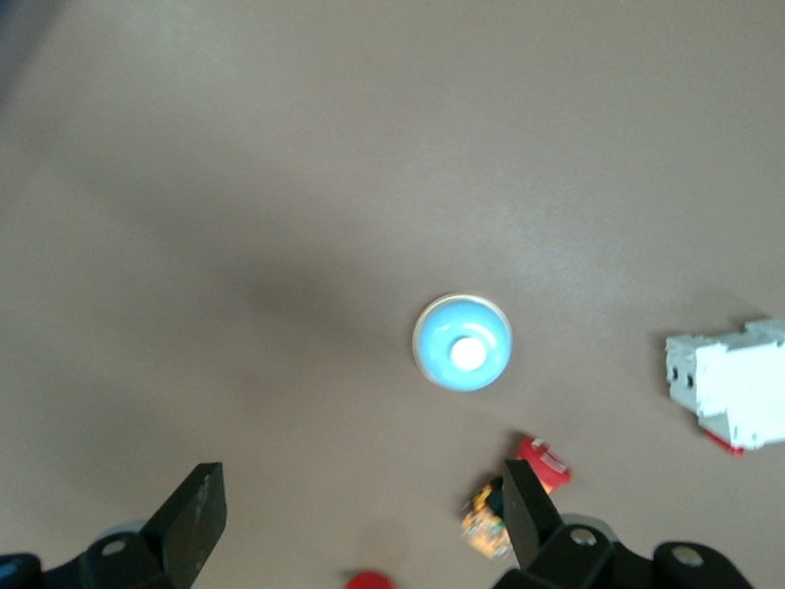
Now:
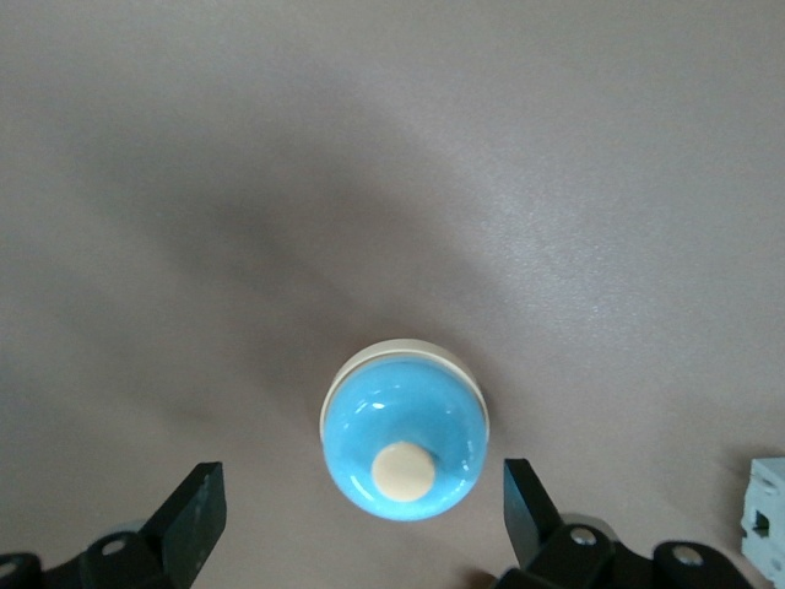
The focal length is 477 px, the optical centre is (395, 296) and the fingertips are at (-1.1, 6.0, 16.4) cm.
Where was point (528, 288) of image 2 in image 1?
[521, 255]
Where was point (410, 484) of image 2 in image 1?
[471, 357]
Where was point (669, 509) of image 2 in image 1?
[622, 376]
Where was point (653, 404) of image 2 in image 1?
[602, 312]
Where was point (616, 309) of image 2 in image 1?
[572, 261]
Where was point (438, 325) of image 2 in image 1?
[473, 283]
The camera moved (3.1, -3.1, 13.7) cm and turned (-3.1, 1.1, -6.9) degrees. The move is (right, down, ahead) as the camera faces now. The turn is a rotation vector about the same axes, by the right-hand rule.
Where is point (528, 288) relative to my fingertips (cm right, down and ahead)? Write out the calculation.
In image 1: (521, 255)
Lens distortion: small
Corrected for the turn = (521, 255) rotated by (3.1, -1.1, 6.9) degrees = (517, 244)
Disparity in y = 244 − 288 = -44 px
Pixels from centre = 244 − 296 = -52 px
Depth = (focal length × move down − pixels from centre × move ahead) ÷ disparity = (477 × (-3.1) − (-52) × 13.7) ÷ (-44) = (-1478.7 − (-712.4)) ÷ (-44) = -766.3 ÷ (-44) = 17.4 cm
Right of the camera = (x − centre x) × depth ÷ focal length = (528 − 395) × 17.4 ÷ 477 = 4.9 cm
Down from the camera = (y − centre y) × depth ÷ focal length = (288 − 296) × 17.4 ÷ 477 = -0.3 cm
Offset = (right, down, depth) − fingertips = (4.9, -0.3, 17.4) − (-1.1, 6.0, 16.4) = (6.0, -6.3, 1.0) cm
Between the fingers? no
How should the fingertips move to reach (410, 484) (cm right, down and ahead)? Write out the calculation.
In image 1: (471, 357)
Lens distortion: small
Corrected for the turn = (471, 357) rotated by (3.1, -1.1, 6.9) degrees = (455, 339)
Disparity in y = 339 − 484 = -145 px
Pixels from centre = 339 − 296 = 43 px
Depth = (focal length × move down − pixels from centre × move ahead) ÷ disparity = (477 × (-3.1) − 43 × 13.7) ÷ (-145) = (-1478.7 − 589.1) ÷ (-145) = -2067.8 ÷ (-145) = 14.3 cm
Right of the camera = (x − centre x) × depth ÷ focal length = (410 − 395) × 14.3 ÷ 477 = 0.4 cm
Down from the camera = (y − centre y) × depth ÷ focal length = (484 − 296) × 14.3 ÷ 477 = 5.6 cm
Offset = (right, down, depth) − fingertips = (0.4, 5.6, 14.3) − (-1.1, 6.0, 16.4) = (1.5, -0.4, -2.1) cm
Between the fingers? yes
